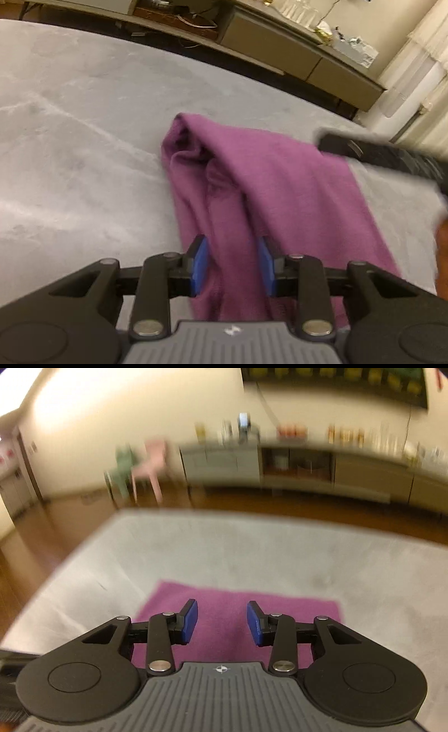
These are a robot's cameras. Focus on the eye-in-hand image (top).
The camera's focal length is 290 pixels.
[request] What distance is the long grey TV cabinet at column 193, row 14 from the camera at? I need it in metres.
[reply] The estimated depth of the long grey TV cabinet at column 193, row 14 from the camera is 1.417 m.
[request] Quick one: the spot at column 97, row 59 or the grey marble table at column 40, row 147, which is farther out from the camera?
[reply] Depth comparison of the grey marble table at column 40, row 147 and the spot at column 97, row 59: the farther is the spot at column 97, row 59.
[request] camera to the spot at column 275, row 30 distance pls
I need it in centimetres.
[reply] Seen from the camera, the spot at column 275, row 30 lies at a depth of 136.4 cm.
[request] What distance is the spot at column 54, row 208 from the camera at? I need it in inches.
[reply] The z-distance from the camera to the spot at column 54, row 208 is 6.9 in.
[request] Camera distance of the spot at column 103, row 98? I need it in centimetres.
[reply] The spot at column 103, row 98 has a depth from the camera of 27.6 cm.
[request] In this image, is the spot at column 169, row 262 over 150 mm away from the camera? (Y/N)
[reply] N.
